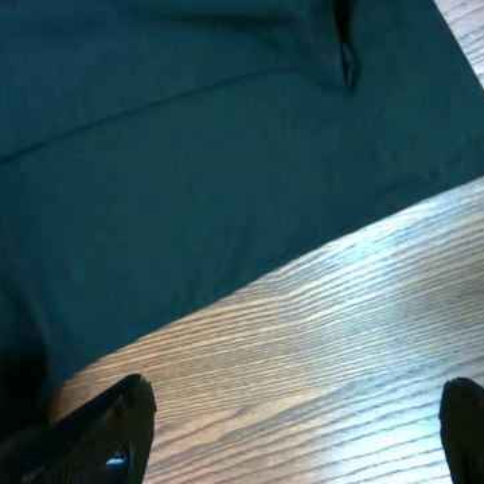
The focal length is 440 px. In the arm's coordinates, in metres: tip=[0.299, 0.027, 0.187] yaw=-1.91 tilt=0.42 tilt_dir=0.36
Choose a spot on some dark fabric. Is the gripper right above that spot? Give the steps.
Dark fabric: at (131, 147)
Going straight down, the gripper lands at: (382, 262)
Gap right in the image ≈ -0.191 m
Gap up in the image ≈ 0.079 m
Image right, in the arm's axes = (cos(yaw), sin(yaw)) = (cos(-1.91), sin(-1.91)) = (-0.333, -0.943)
Image up, in the arm's axes = (-sin(yaw), cos(yaw)) = (0.943, -0.333)
Move = gap right * image right + gap up * image up = -0.191 * (-0.333, -0.943) + 0.079 * (0.943, -0.333) = (0.138, 0.154) m
New position = tip + move = (0.299, 0.027) + (0.138, 0.154) = (0.437, 0.181) m
Length of the move = sqrt(0.138^2 + 0.154^2) = 0.207 m
Lined up (within 0.02 m)? 0.207 >= 0.02, so no
